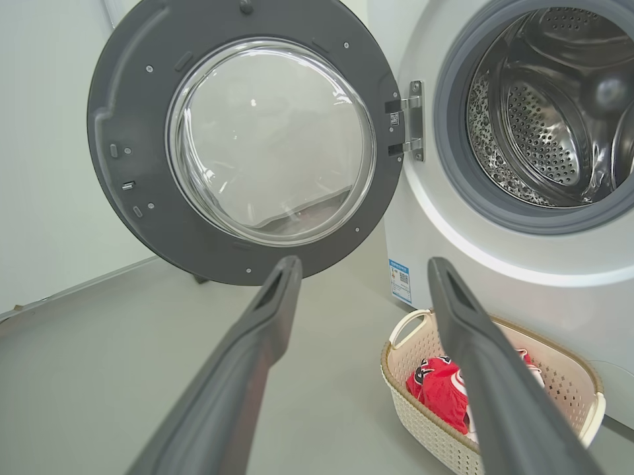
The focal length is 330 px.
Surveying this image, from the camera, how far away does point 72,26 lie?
0.928m

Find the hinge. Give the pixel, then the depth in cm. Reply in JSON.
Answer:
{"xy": [415, 121], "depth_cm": 56.9}

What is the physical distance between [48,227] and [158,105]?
2.810ft

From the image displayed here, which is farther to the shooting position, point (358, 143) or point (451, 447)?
point (358, 143)

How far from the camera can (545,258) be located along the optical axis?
18.05 inches

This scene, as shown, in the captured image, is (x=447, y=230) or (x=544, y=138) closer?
(x=447, y=230)

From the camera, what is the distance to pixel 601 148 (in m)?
0.608

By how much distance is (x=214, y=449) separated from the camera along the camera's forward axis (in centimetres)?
5.6

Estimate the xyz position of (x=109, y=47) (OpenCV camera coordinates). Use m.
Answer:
(-0.239, -0.219, 0.399)

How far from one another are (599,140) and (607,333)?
43.4 centimetres

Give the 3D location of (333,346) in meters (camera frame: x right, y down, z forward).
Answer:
(0.036, 0.253, 0.742)

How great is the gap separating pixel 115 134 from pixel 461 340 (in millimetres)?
464

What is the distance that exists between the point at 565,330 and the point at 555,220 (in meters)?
0.177

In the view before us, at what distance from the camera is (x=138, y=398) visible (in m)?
0.697

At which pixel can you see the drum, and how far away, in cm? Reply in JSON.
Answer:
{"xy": [544, 119], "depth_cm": 72.2}

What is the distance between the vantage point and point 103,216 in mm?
1087

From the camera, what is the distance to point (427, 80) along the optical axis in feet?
1.748

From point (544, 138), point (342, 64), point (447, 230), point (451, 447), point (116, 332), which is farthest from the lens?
point (116, 332)

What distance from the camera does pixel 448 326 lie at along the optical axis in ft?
0.298
